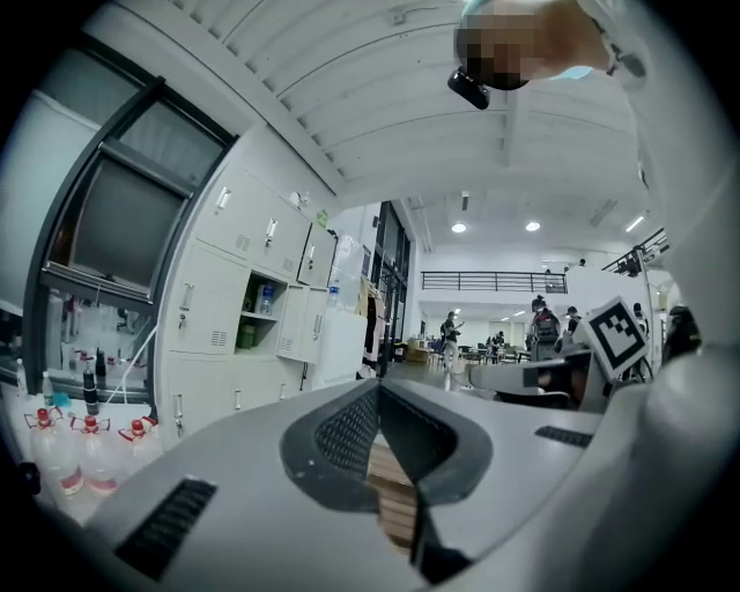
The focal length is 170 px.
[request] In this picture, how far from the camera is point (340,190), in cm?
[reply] 197 cm
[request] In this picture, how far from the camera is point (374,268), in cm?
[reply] 394 cm
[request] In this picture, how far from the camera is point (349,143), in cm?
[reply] 145 cm
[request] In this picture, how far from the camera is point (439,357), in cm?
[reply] 466 cm
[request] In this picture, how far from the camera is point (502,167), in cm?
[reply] 118 cm
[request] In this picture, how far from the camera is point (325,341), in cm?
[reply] 117 cm
